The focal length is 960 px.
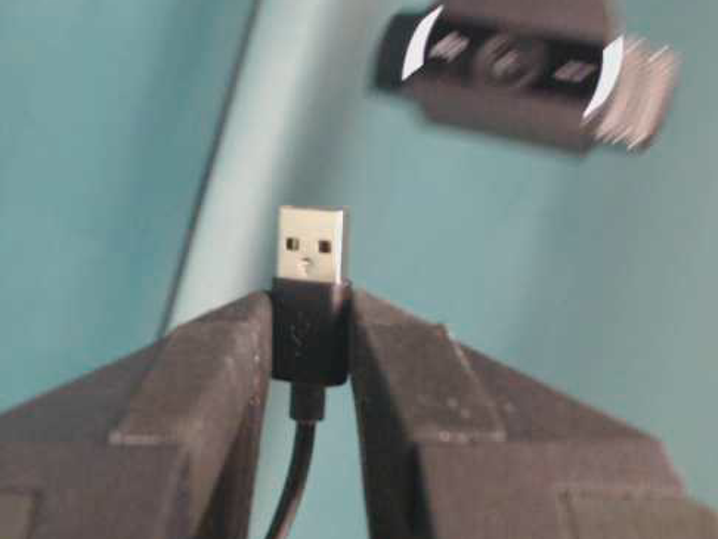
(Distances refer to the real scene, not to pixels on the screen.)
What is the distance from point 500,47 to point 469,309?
0.370 metres

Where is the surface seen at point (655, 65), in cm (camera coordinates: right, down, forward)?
(5.1, -3.5, 16.9)

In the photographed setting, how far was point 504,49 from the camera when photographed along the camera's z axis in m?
0.170

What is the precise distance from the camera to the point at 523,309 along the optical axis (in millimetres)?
529

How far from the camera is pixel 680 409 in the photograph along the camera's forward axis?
50.6cm

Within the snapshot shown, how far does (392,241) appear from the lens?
54.4 centimetres

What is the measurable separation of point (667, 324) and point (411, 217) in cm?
14.8

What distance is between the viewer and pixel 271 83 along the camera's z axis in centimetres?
52.7

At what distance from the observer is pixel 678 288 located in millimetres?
516

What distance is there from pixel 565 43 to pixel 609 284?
37.4 centimetres

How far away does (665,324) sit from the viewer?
515 millimetres

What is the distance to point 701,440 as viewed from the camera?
502 millimetres

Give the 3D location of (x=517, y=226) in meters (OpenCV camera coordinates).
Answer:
(0.087, -0.023, 0.534)

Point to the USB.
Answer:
(312, 253)

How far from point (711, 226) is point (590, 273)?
0.216 ft
